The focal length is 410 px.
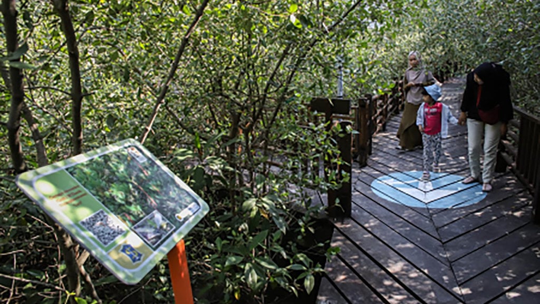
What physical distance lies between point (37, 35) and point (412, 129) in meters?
5.55

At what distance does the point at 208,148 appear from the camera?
2.11 metres

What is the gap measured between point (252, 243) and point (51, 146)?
1394mm

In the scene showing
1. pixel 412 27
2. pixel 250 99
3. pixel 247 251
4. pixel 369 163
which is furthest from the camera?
pixel 412 27

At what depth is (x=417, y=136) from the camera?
6762 mm

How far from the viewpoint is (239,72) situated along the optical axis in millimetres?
2836

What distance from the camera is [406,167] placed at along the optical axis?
598 cm

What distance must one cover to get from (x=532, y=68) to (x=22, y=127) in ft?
16.9

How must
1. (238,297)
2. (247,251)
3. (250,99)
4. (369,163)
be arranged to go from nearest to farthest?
1. (247,251)
2. (238,297)
3. (250,99)
4. (369,163)

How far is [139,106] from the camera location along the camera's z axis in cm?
293

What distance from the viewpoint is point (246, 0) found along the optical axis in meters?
2.29

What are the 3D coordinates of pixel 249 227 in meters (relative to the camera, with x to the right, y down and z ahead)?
(-0.11, 0.41, 2.20)

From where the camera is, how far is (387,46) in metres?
3.94

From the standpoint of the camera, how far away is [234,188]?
2.50 m

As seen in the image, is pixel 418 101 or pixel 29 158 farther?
pixel 418 101

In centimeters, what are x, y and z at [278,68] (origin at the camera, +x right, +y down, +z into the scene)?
(6, -59, 291)

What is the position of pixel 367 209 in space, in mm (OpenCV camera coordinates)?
(1068, 627, 4461)

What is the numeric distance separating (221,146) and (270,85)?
0.85 m

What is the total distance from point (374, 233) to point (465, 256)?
82 cm

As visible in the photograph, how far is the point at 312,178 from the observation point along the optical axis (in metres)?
3.49

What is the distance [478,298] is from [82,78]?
3.12 metres

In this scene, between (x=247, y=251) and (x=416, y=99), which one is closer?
(x=247, y=251)

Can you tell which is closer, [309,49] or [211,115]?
[309,49]
